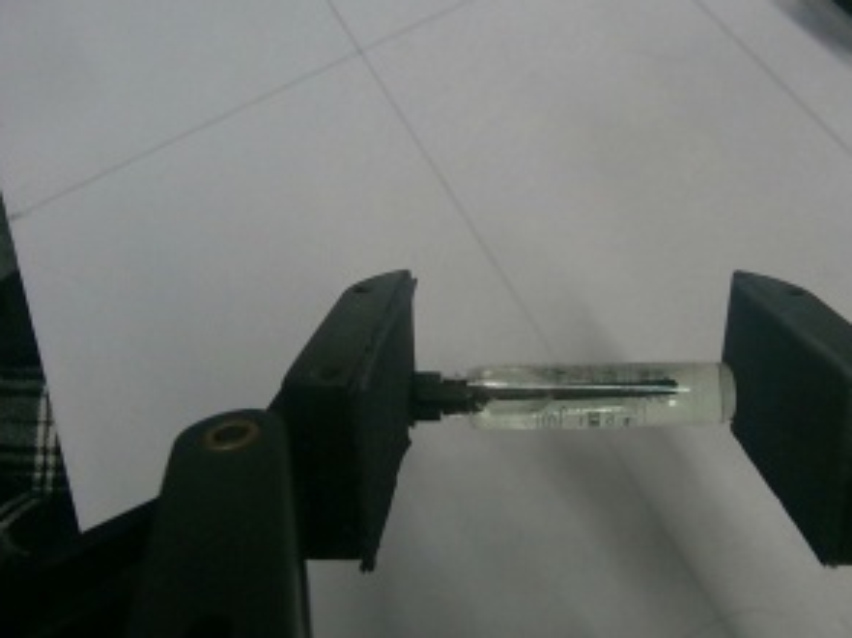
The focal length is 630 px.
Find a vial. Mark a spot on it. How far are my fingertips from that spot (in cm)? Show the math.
Where the fingertips would meet: pixel (561, 326), depth ≈ 11.2 cm
Vial: pixel (630, 395), depth ≈ 8.3 cm
Ahead = object depth - fingertip depth = 8.3 - 11.2 = -2.9 cm
Right of the fingertips ≈ 0.7 cm
Down from the fingertips ≈ 0.7 cm
Distance = sqrt(ahead^2 + right^2 + down^2) = sqrt((-2.9)^2 + 0.7^2 + 0.7^2) = 3.1 cm
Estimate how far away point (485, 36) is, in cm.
18.5
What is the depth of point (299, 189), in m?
0.17
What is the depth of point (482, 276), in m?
0.15
